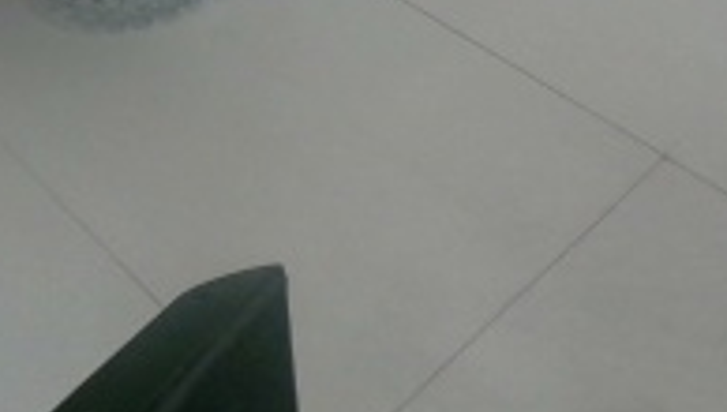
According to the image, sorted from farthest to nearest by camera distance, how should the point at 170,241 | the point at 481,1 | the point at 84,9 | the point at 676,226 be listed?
1. the point at 84,9
2. the point at 481,1
3. the point at 170,241
4. the point at 676,226

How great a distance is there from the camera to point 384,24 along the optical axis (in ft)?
0.69

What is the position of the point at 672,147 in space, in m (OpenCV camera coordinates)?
(0.066, -0.013, 0.167)

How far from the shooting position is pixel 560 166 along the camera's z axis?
0.561 feet

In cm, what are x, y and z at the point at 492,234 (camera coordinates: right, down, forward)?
(2.6, 0.6, 16.4)

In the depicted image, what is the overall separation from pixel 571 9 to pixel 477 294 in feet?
0.27

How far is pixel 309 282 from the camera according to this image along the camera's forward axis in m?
0.17

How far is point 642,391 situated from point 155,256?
10.3 cm

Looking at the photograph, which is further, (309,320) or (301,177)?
(301,177)

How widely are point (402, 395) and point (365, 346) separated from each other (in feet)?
0.04

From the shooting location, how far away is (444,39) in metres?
0.20

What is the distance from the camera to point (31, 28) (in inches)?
9.23

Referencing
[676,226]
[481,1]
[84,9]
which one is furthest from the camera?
[84,9]

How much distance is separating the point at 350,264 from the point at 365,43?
0.209 feet

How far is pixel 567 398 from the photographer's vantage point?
0.458ft

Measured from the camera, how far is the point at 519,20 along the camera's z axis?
200 millimetres

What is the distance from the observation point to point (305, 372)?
0.15 m

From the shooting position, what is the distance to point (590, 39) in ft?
0.63

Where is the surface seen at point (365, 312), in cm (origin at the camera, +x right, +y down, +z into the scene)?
(0.1, 2.1, 16.0)

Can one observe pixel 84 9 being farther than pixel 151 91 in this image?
Yes

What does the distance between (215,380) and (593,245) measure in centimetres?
10.0

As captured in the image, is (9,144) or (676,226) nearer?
(676,226)

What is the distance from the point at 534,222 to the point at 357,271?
0.121 feet
